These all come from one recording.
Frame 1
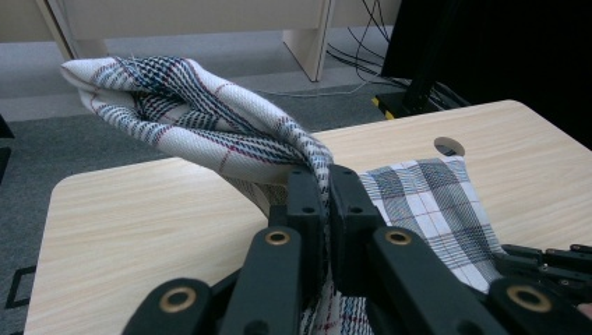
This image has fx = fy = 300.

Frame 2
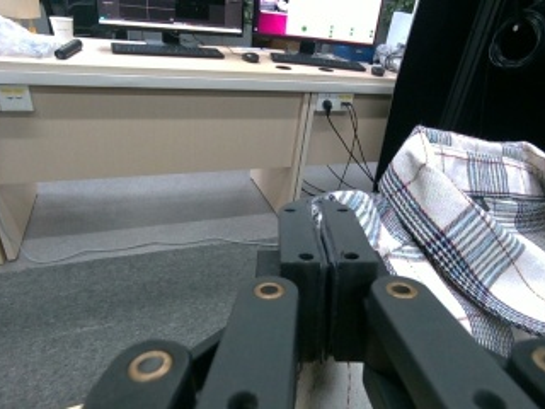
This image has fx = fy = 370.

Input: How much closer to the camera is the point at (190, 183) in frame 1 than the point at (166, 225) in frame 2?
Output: 54.7 in
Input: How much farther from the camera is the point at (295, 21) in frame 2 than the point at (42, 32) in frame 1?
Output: 20.4 in
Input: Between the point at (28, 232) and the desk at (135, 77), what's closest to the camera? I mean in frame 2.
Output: the desk at (135, 77)
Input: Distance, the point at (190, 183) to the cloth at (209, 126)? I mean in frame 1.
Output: about 10.4 in
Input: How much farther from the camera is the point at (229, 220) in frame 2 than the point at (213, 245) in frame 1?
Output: 60.7 in
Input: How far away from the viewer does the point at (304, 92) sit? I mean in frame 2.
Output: about 59.3 in
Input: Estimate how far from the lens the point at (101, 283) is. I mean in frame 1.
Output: about 11.3 in
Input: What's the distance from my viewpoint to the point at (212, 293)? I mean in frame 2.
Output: about 55.2 in
